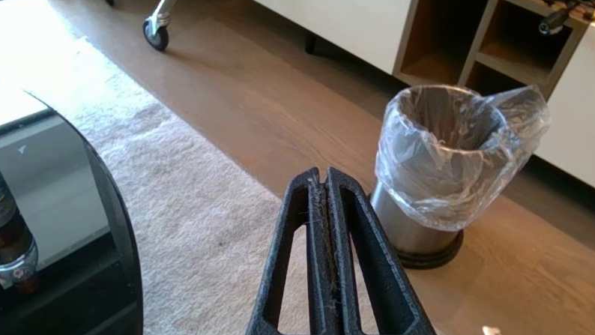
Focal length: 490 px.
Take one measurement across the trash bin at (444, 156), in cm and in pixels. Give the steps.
True size ~ 23.2 cm
Edge pixels: (385, 112), (496, 196)
Size in pixels = sqrt((496 - 385)**2 + (196 - 112)**2) = 139 px
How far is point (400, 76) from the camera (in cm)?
128.0
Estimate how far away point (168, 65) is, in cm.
146.4
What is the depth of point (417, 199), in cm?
84.7
